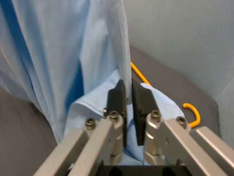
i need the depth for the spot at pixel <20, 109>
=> 28.3 cm
